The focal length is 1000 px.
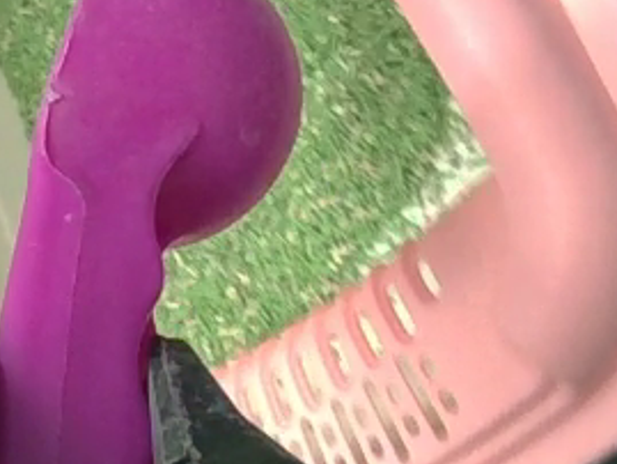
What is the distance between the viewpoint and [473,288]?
265mm

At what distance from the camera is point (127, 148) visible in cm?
16.1

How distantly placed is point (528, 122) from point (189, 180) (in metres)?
0.106

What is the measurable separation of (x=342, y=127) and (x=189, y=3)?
0.206 meters

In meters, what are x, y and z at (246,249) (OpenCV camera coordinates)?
(-0.026, 0.007, 0.407)

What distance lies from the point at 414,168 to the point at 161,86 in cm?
21.2

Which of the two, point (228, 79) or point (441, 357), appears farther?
point (441, 357)

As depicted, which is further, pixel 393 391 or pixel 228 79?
pixel 393 391

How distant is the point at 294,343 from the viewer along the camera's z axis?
0.311m

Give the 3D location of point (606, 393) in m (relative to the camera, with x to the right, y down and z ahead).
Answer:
(0.069, 0.039, 0.254)

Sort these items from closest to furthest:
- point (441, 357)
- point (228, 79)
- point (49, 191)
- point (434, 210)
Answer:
point (49, 191) → point (228, 79) → point (441, 357) → point (434, 210)

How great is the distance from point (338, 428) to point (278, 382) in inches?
1.11

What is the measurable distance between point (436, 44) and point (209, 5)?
85 mm

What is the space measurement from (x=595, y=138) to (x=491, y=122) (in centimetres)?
2.3

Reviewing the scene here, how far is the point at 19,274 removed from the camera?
14.3 cm

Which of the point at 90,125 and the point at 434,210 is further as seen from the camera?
the point at 434,210

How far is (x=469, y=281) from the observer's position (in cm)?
26.7

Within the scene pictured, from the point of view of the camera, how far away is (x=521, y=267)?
0.816ft

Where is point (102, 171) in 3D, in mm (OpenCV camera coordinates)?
(-33, -10, 157)

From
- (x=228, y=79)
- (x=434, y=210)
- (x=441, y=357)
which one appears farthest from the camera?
(x=434, y=210)

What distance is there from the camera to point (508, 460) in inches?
10.53

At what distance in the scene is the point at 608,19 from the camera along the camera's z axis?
25.5 cm

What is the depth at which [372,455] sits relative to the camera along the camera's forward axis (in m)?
0.284
